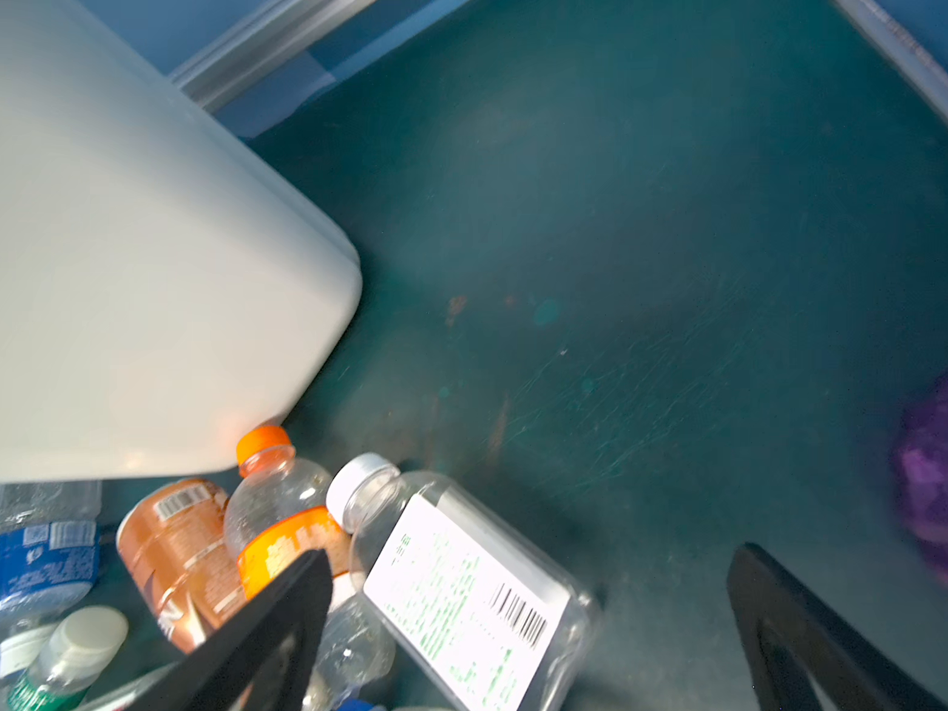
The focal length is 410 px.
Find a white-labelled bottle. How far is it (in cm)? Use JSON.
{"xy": [490, 615], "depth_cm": 18.7}
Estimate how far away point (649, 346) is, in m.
0.239
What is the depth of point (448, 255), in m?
0.311
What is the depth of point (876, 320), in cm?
20.4
